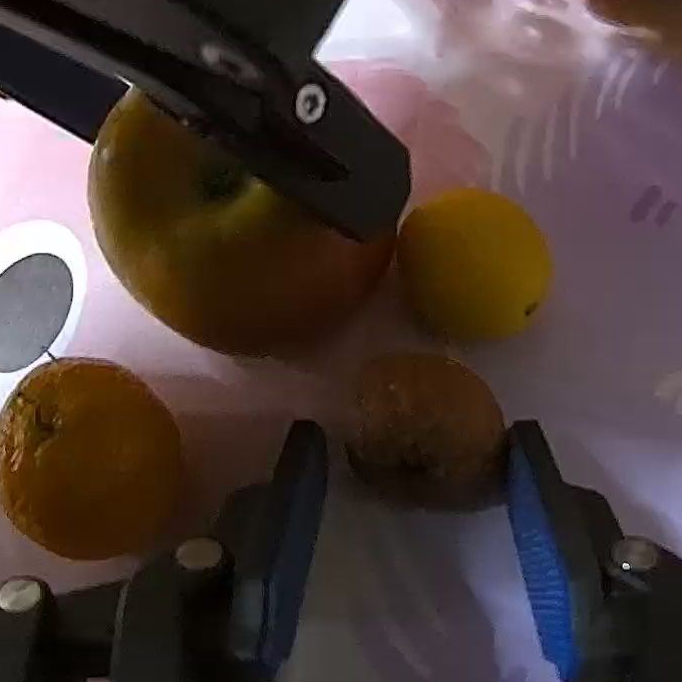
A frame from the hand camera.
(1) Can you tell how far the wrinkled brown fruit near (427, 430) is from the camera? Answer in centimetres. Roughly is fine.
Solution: Around 11 cm.
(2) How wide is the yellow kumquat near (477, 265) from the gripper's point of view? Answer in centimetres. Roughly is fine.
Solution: Best guess: 3 cm.
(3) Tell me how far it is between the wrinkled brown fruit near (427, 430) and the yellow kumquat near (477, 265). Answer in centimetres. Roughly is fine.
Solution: The distance is about 3 cm.
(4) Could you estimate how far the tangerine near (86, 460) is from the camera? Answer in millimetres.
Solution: Maybe 101 mm.
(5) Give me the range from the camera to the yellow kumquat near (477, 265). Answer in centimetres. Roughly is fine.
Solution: 12 cm from the camera.
